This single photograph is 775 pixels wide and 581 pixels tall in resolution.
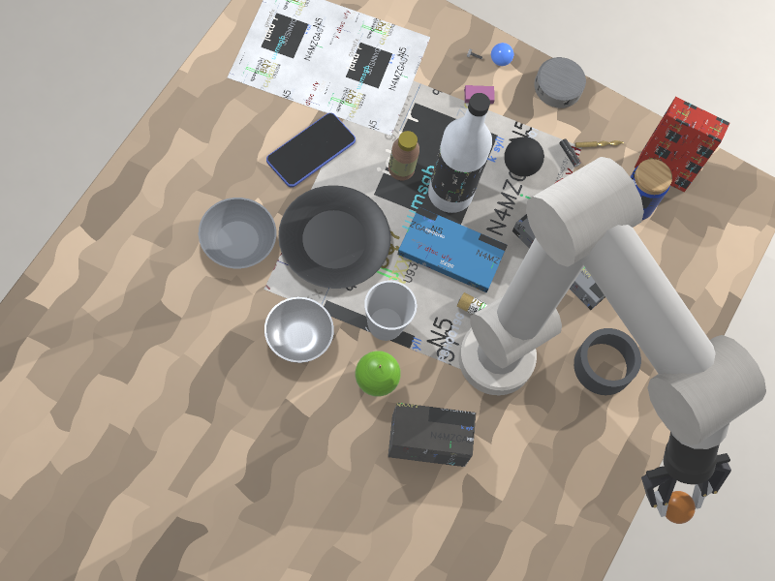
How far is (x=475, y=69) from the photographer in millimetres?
2145

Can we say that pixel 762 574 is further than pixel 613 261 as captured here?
Yes

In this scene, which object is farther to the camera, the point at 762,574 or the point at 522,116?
the point at 762,574

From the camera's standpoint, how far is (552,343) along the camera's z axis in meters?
1.975

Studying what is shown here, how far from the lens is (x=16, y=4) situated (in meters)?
2.926

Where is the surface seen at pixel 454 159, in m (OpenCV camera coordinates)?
(0.102, -0.200, 1.873)

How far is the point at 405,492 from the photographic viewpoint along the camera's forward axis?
1.866 m

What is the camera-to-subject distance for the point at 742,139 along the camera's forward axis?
9.767 feet

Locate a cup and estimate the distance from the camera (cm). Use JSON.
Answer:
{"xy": [389, 309], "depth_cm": 196.5}

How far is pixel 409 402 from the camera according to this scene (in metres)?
1.917

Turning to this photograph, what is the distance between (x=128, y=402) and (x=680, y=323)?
2.886ft

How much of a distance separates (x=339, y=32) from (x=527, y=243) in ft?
1.648

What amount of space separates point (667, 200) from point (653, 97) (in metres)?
0.980

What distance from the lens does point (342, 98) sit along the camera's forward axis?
2.099 meters

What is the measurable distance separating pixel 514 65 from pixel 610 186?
2.685ft

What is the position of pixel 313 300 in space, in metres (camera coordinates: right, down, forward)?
(-0.116, 0.016, 1.929)

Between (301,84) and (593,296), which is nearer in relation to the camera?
(593,296)

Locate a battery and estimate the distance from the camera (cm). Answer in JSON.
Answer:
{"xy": [570, 152], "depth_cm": 208.7}

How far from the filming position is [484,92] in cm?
211.2
